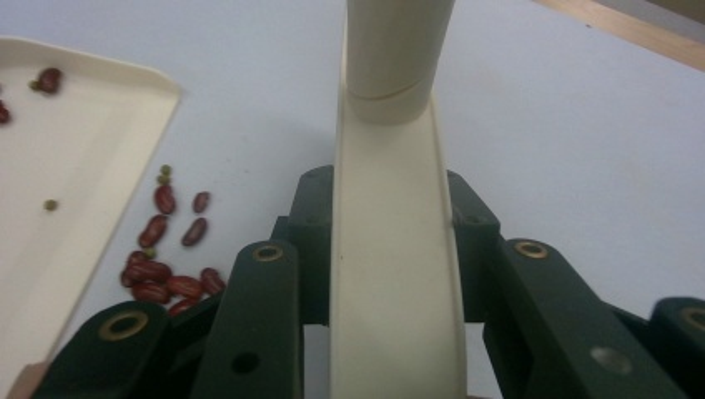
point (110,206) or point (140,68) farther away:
point (140,68)
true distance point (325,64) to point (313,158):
8 centimeters
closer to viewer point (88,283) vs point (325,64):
point (88,283)
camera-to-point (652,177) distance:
22 centimeters
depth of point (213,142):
19 centimeters
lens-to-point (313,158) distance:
20 centimeters
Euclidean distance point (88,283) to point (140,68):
13 centimeters
